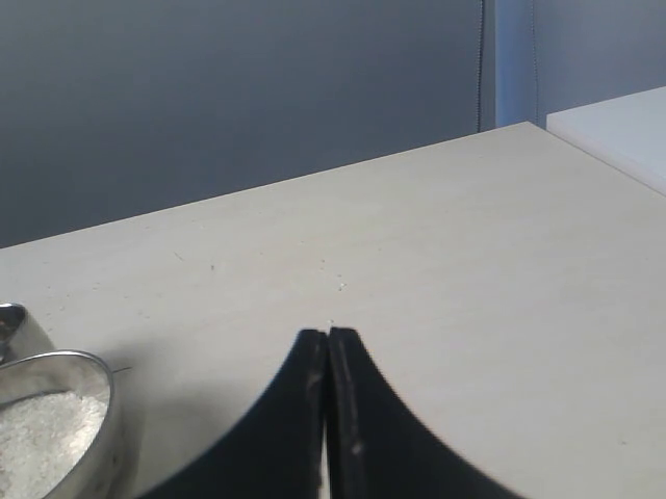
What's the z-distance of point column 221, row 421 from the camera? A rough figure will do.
around 36 cm
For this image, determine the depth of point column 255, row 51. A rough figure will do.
around 83 cm
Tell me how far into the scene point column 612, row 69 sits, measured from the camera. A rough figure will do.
around 87 cm
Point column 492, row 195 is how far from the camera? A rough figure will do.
around 57 cm
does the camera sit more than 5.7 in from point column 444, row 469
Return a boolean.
false
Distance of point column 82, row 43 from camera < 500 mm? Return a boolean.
false
